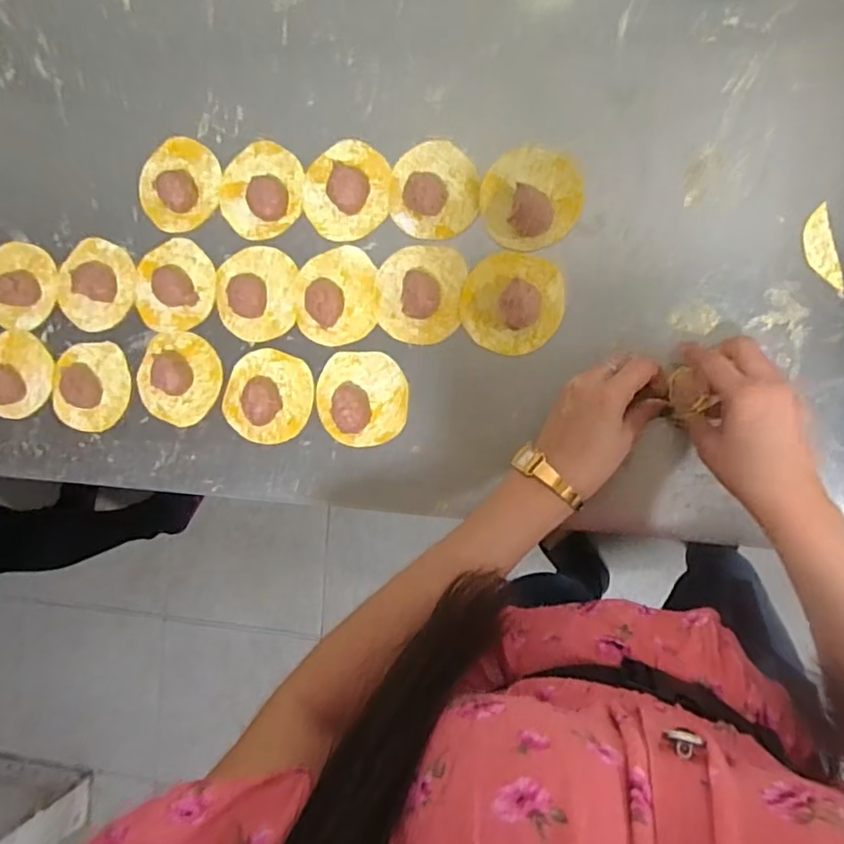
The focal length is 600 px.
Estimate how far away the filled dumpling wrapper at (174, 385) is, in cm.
54.6
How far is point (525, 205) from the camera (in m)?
0.476
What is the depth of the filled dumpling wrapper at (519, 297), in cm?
49.5
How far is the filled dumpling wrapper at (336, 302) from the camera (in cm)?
52.0
